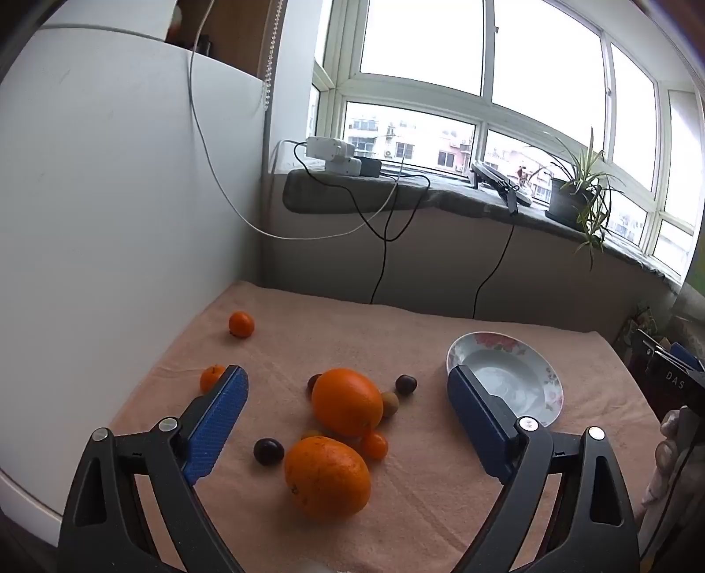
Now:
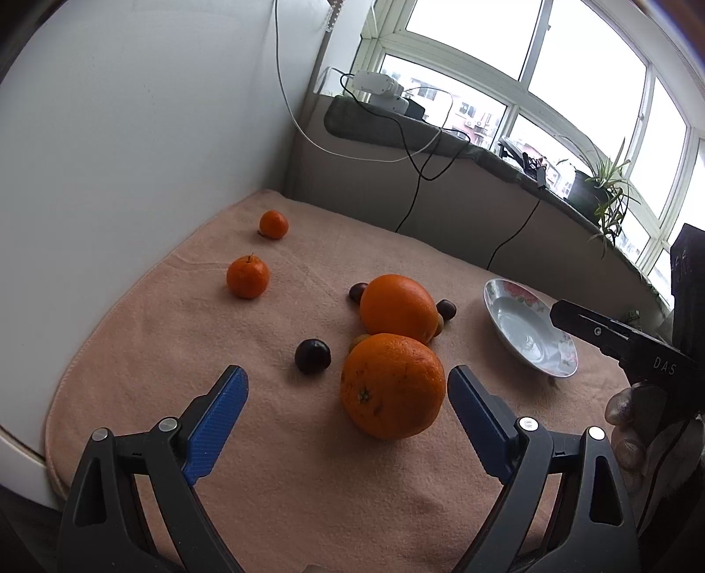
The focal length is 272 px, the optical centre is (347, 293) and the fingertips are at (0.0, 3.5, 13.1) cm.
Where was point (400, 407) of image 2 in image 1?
[319, 501]
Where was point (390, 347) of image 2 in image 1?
[308, 454]
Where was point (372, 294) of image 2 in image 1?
[317, 392]
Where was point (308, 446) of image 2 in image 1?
[264, 524]
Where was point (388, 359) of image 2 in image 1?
[305, 464]
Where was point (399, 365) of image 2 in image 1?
[313, 470]
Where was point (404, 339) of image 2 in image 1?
[325, 444]
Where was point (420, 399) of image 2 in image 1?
[334, 496]
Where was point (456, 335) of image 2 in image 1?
[418, 407]
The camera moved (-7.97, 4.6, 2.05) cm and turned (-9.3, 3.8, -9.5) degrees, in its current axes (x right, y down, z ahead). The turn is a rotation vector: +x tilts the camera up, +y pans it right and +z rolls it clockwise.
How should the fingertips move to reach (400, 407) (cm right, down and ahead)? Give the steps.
In image 1: (319, 501)
Lens distortion: too large to triangulate
Estimated depth ≈ 14.2 cm
Right of the camera ≈ 3.0 cm
Down from the camera ≈ 6.4 cm
From the fingertips = (right, down, depth) − fingertips = (3.0, 6.4, 14.2) − (0.0, 3.5, 13.1) = (3.0, 2.9, 1.1) cm
Between the fingers? no
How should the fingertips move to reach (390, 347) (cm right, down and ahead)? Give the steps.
In image 1: (308, 454)
Lens distortion: too large to triangulate
Estimated depth ≈ 15.7 cm
Right of the camera = (x − centre x) × depth ÷ focal length = (390 − 347) × 15.7 ÷ 272 = 2.5 cm
Down from the camera = (y − centre y) × depth ÷ focal length = (347 − 293) × 15.7 ÷ 272 = 3.1 cm
From the fingertips = (right, down, depth) − fingertips = (2.5, 3.1, 15.7) − (0.0, 3.5, 13.1) = (2.5, -0.4, 2.6) cm
Between the fingers? no
